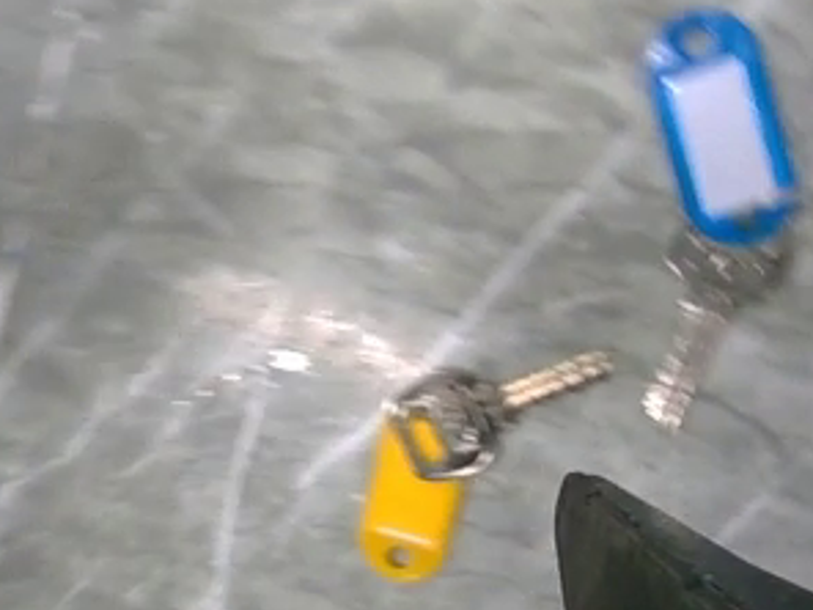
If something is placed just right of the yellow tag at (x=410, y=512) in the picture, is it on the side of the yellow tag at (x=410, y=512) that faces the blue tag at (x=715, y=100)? yes
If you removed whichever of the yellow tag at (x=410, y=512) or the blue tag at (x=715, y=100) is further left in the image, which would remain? the blue tag
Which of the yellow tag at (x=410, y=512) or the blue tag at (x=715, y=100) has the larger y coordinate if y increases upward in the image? the blue tag
